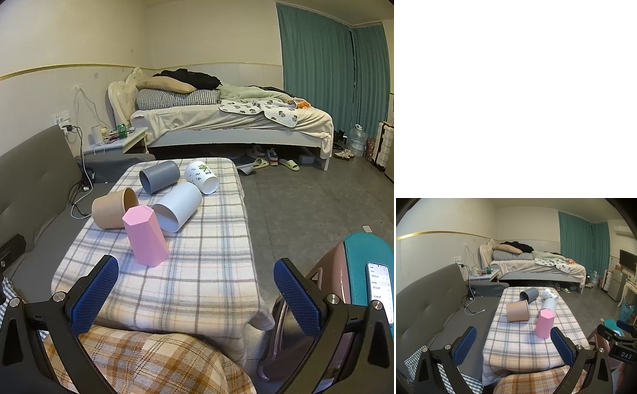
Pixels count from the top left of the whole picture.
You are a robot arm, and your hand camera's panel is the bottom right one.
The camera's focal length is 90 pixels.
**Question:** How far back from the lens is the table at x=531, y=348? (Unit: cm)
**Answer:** 27.4 centimeters

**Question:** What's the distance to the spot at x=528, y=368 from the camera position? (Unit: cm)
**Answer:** 21.9 centimeters

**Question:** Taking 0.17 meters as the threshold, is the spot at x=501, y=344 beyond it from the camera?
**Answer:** yes

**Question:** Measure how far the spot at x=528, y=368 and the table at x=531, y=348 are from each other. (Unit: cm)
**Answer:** 6.8 centimeters

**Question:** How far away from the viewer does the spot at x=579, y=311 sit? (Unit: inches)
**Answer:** 46.0 inches

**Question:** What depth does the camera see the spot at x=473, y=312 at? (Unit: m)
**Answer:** 0.786 meters

